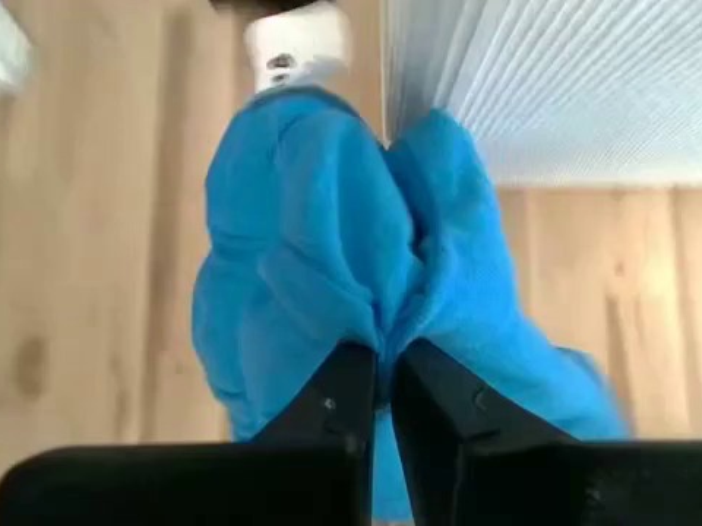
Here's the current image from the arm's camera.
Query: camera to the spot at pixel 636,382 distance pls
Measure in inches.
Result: Approx. 10.8 in
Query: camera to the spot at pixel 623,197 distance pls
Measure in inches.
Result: Approx. 11.3 in
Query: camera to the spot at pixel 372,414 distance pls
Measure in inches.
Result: Approx. 2.7 in
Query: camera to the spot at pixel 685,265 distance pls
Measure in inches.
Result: Approx. 11.2 in
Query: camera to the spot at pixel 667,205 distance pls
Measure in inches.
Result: Approx. 11.3 in
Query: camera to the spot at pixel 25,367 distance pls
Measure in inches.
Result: Approx. 10.5 in
